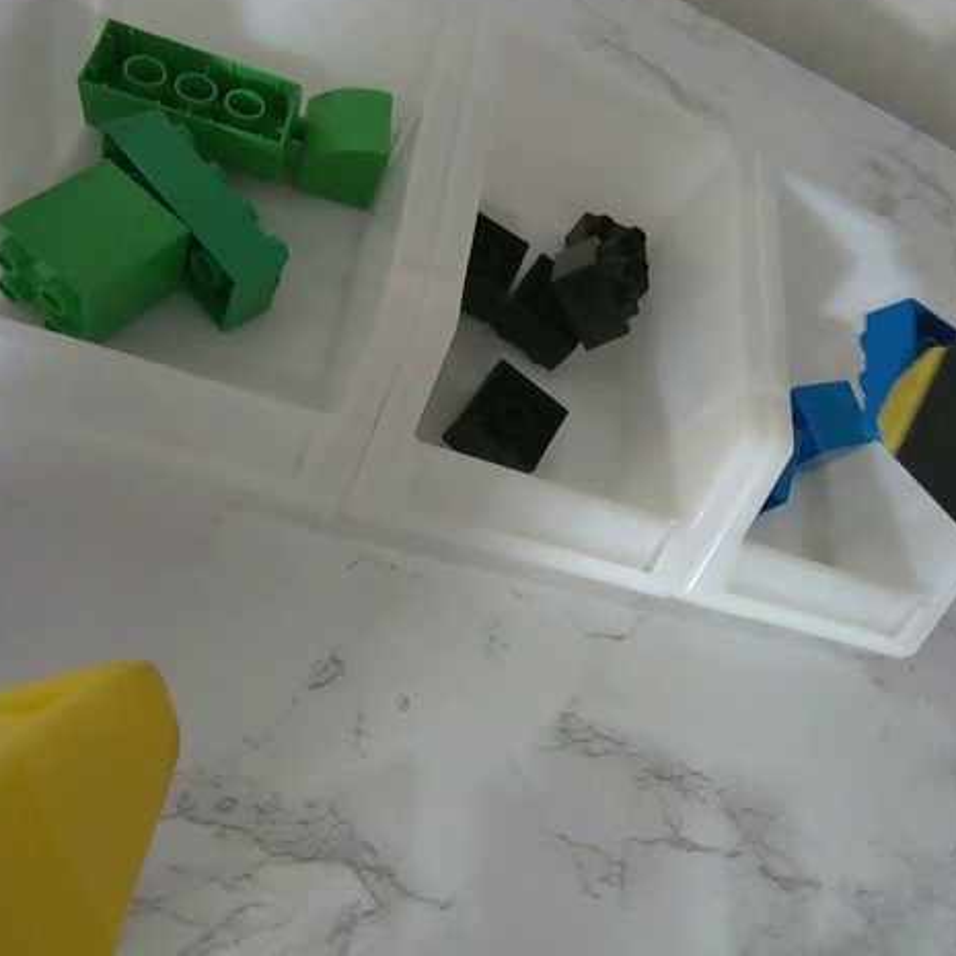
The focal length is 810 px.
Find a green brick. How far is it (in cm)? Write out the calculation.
Pixel: (89, 251)
Edges: (15, 301), (159, 205)
Size in the image = √((159 - 15)² + (301 - 205)²) = 173 px
Physical size ≈ 4.9 cm
Depth = focal length · physical size / size in the image = 810 · 4.9 / 173 = 22.9 cm
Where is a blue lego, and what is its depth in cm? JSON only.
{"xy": [903, 329], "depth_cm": 28.0}
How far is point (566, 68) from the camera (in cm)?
29.3
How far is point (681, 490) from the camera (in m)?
0.282
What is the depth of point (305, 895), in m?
0.222
